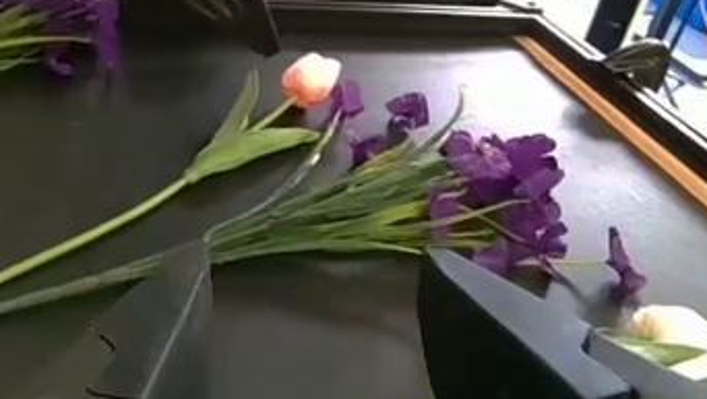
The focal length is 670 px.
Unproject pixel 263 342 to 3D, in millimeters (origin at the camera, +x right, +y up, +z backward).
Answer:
(-41, -63, -300)

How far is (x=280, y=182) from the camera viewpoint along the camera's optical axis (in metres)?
0.397

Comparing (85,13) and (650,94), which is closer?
(85,13)

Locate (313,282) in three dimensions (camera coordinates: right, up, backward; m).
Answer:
(-0.021, -0.040, -0.335)

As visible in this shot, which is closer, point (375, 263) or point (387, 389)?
point (387, 389)

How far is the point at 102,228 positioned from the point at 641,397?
303mm

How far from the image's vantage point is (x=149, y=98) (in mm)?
447

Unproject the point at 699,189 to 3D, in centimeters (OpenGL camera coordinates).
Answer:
(23.3, 0.8, -48.6)

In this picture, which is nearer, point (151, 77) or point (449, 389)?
point (449, 389)

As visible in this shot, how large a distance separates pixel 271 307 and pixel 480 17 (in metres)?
0.429

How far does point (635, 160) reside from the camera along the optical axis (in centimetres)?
50.6

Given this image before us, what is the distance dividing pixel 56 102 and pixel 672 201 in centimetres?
41.0

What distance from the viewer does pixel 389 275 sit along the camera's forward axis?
0.349m

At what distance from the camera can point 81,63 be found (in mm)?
462

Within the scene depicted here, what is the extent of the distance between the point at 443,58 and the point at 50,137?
339mm

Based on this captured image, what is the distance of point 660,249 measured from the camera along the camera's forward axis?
16.51 inches

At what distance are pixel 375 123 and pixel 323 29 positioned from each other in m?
0.158

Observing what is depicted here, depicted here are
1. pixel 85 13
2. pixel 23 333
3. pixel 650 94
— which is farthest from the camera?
pixel 650 94

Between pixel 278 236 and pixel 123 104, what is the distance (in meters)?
0.165

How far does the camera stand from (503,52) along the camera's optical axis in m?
0.627

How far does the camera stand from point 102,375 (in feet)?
0.208

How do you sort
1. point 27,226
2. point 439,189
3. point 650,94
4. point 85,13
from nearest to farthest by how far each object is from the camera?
point 27,226, point 439,189, point 85,13, point 650,94

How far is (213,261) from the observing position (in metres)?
0.324
